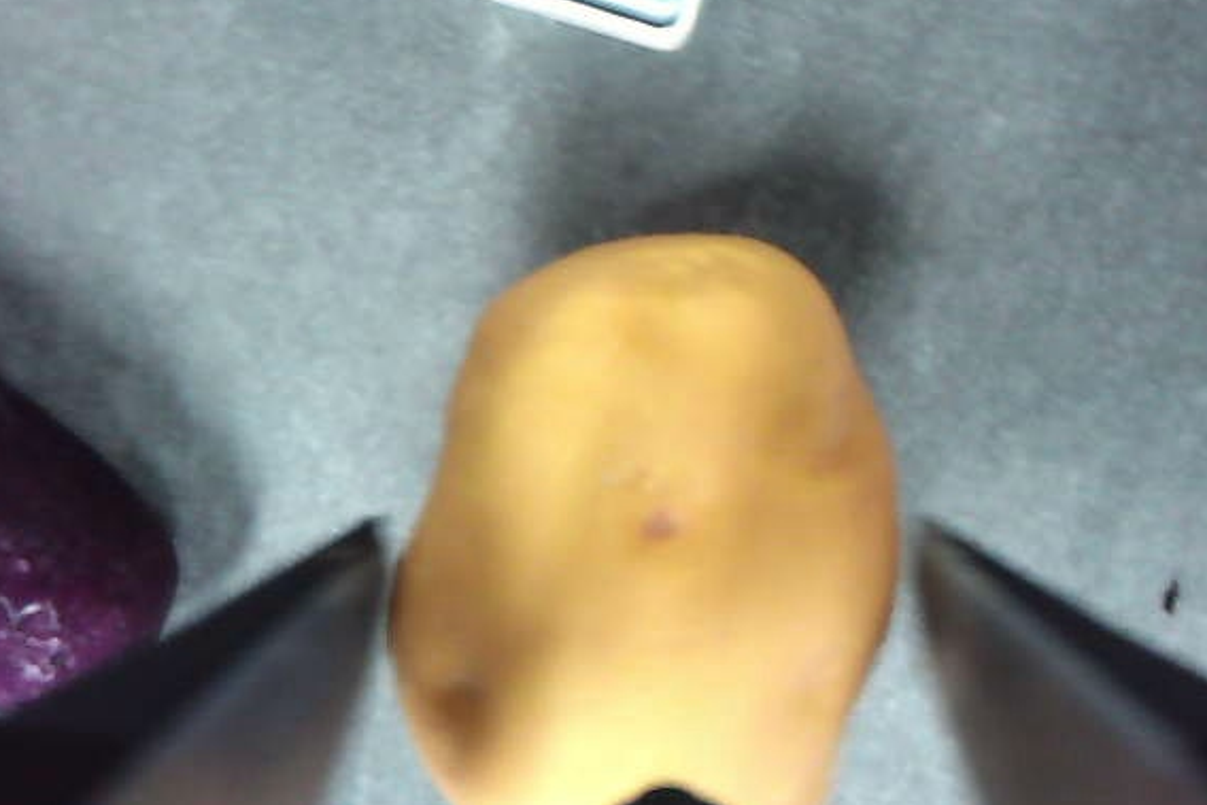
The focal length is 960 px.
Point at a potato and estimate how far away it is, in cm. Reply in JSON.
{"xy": [642, 597], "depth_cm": 10.7}
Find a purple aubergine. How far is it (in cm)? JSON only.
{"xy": [66, 561], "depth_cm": 14.4}
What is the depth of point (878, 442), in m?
0.122
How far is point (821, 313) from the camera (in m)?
0.120
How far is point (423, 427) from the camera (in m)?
0.167
